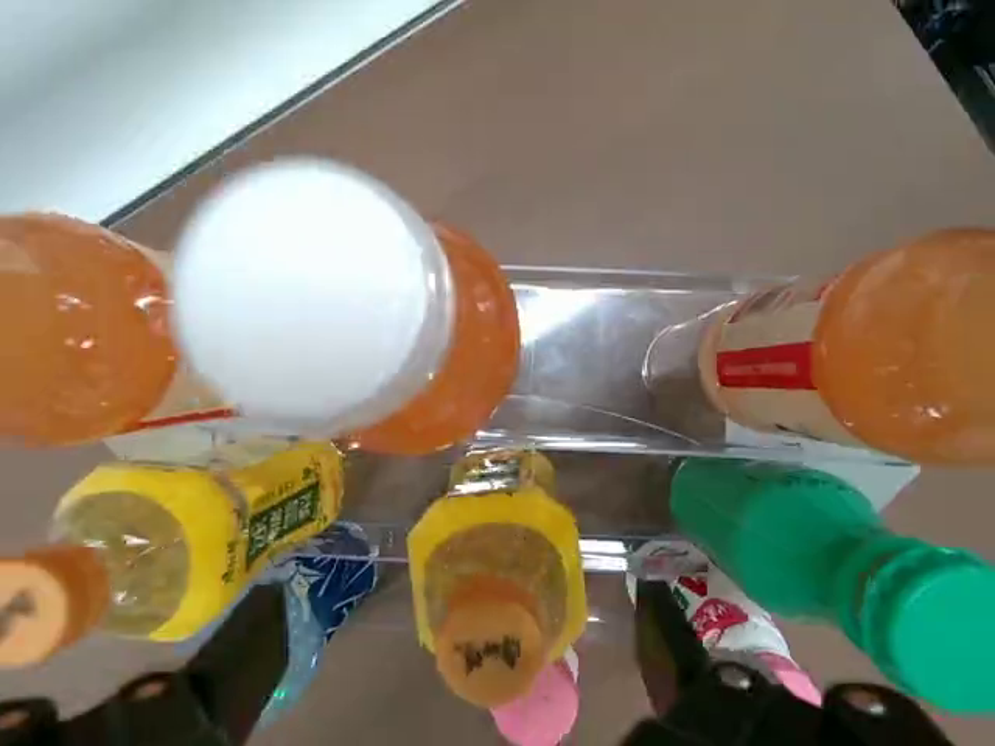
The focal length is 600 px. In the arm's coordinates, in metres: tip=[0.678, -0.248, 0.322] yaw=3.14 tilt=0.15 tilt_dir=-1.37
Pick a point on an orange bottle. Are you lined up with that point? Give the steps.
Orange bottle: pixel (339, 317)
Spot straight below the gripper: (469, 576)
Error right in the image ≈ -0.010 m
Error up in the image ≈ 0.060 m
Image right, in the arm's axes = (cos(yaw), sin(yaw)) = (cos(3.14), sin(3.14)) = (-1.000, 0.002)
Image up, in the arm's axes = (-sin(yaw), cos(yaw)) = (-0.002, -1.000)
Move = error right · image right + error up · image up = -0.010 · (-1.000, 0.002) + 0.060 · (-0.002, -1.000) = (0.010, -0.060) m
Goal = tip + move = (0.678, -0.248) + (0.010, -0.060) = (0.688, -0.308) m
Distance to move = √(0.010² + (-0.060)²) = 0.061 m
Lined up (within 0.02 m)? 0.061 ≥ 0.02, so no
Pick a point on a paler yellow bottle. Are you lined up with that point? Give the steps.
Paler yellow bottle: pixel (157, 547)
Spot straight below the gripper: (469, 576)
Error right in the image ≈ -0.101 m
Error up in the image ≈ 0.002 m
Image right, in the arm's axes = (cos(yaw), sin(yaw)) = (cos(3.14), sin(3.14)) = (-1.000, 0.002)
Image up, in the arm's axes = (-sin(yaw), cos(yaw)) = (-0.002, -1.000)
Move = error right · image right + error up · image up = -0.101 · (-1.000, 0.002) + 0.002 · (-0.002, -1.000) = (0.101, -0.002) m
Goal = tip + move = (0.678, -0.248) + (0.101, -0.002) = (0.779, -0.250) m
Distance to move = √(0.101² + (-0.002)²) = 0.101 m
Lined up (within 0.02 m)? 0.101 ≥ 0.02, so no
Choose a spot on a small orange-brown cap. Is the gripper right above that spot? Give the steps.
Small orange-brown cap: pixel (53, 589)
Spot straight below the gripper: (469, 576)
Error right in the image ≈ -0.110 m
Error up in the image ≈ -0.001 m
Image right, in the arm's axes = (cos(yaw), sin(yaw)) = (cos(3.14), sin(3.14)) = (-1.000, 0.002)
Image up, in the arm's axes = (-sin(yaw), cos(yaw)) = (-0.002, -1.000)
Move = error right · image right + error up · image up = -0.110 · (-1.000, 0.002) + (-0.001) · (-0.002, -1.000) = (0.110, 0.001) m
Goal = tip + move = (0.678, -0.248) + (0.110, 0.001) = (0.788, -0.247) m
Distance to move = √(0.110² + 0.001²) = 0.110 m
Lined up (within 0.02 m)? 0.110 ≥ 0.02, so no
